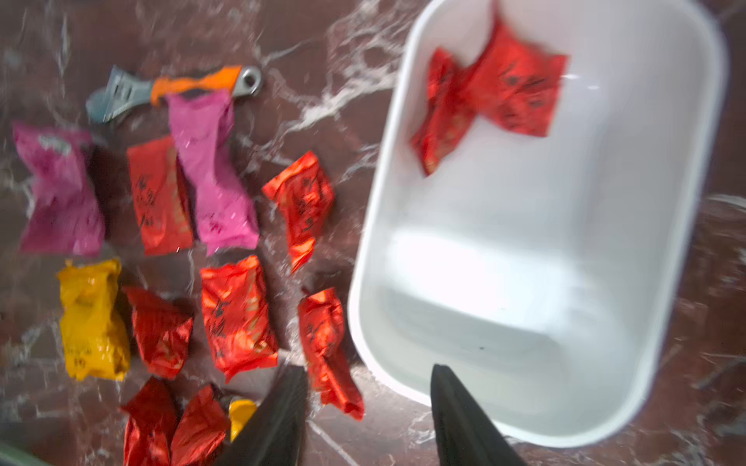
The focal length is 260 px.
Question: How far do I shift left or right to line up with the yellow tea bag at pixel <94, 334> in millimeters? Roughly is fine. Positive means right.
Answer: -250

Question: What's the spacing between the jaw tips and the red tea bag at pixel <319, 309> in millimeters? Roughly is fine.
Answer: 117

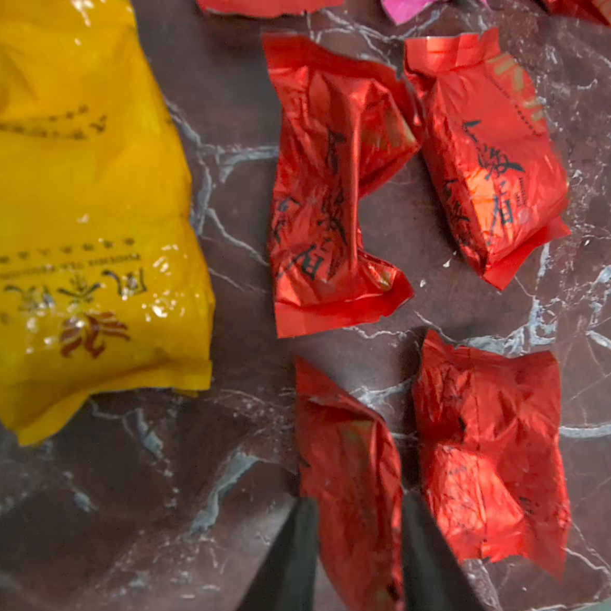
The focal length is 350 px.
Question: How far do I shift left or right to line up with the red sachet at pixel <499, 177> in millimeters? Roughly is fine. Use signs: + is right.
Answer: 56

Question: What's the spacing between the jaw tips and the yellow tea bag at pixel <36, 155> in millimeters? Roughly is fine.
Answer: 118

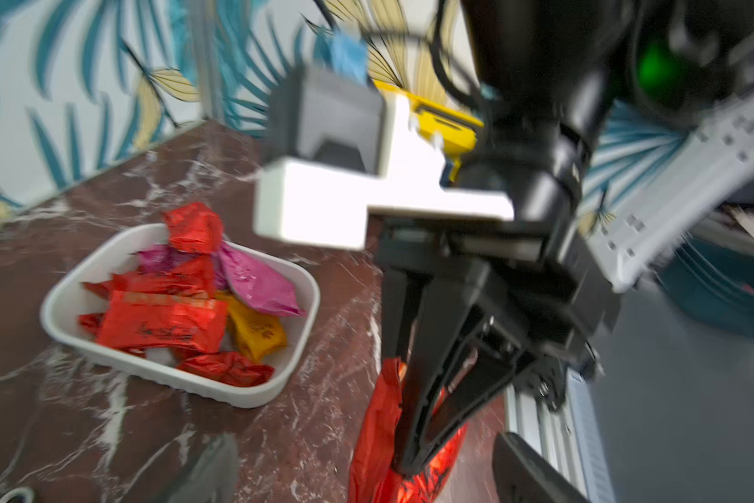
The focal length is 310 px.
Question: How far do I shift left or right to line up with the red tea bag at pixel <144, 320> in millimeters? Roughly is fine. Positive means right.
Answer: -215

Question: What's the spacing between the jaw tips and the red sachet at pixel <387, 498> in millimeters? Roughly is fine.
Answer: 46

